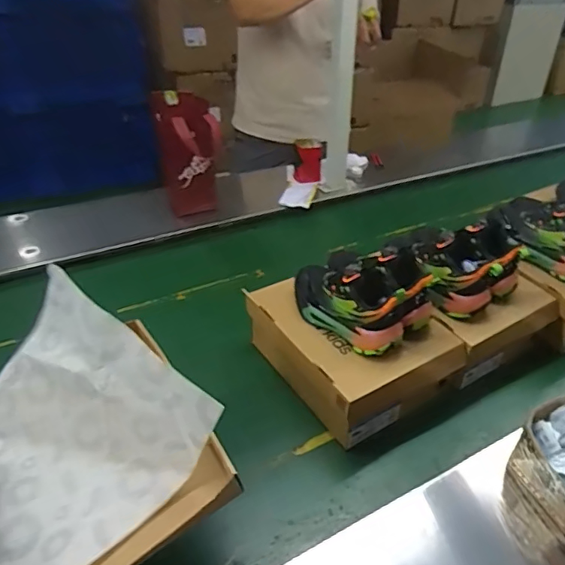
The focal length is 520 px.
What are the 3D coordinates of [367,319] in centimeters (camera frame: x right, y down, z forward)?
(13.1, 5.7, 77.6)

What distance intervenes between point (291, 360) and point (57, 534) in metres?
0.39

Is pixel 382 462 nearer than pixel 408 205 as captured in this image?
Yes

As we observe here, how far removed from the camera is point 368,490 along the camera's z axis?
73.9 cm

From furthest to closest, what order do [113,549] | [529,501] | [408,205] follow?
[408,205] → [529,501] → [113,549]

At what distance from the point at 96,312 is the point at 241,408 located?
0.33 m

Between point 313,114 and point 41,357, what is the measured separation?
109.6cm

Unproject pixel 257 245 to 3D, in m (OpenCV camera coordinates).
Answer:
(-0.055, -0.090, 1.329)

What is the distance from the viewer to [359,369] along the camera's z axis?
78.5cm

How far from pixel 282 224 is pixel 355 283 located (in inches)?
23.72

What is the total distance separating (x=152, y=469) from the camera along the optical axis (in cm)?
61.2

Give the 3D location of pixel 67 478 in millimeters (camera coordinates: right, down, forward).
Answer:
(-244, 229, 634)

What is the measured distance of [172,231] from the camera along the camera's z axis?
4.254ft

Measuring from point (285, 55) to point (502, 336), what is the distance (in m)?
1.05

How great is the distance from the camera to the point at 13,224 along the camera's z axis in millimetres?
1342

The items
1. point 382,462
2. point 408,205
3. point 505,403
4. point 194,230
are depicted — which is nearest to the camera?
point 382,462

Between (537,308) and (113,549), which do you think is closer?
(113,549)

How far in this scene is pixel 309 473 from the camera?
776 millimetres

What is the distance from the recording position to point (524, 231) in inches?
39.10

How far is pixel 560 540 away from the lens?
653 millimetres

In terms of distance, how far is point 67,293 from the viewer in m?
0.65

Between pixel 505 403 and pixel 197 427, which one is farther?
pixel 505 403

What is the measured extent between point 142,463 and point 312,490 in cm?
26.4
